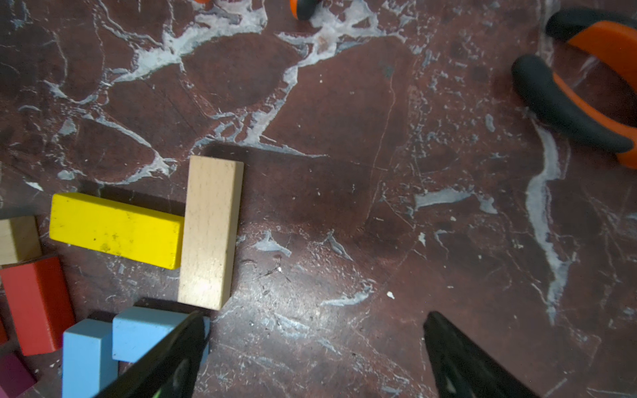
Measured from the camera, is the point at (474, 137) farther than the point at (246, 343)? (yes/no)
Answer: no
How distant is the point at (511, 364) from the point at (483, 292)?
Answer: The distance is about 1.9 inches.
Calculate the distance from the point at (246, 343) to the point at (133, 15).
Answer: Just about 8.8 inches.
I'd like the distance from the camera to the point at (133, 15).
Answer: 5.9 inches.
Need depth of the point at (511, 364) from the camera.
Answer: I'd say 5.7 inches.
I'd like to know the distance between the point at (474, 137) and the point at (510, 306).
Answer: Around 4.0 inches, point to point.
